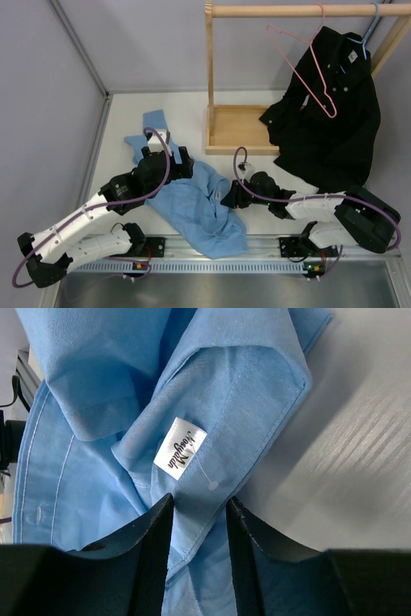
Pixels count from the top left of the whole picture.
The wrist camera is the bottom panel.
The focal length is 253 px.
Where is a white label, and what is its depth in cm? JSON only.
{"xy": [180, 448], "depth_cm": 13.2}
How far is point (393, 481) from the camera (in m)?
0.116
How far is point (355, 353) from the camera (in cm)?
12.3
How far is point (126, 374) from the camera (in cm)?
15.6
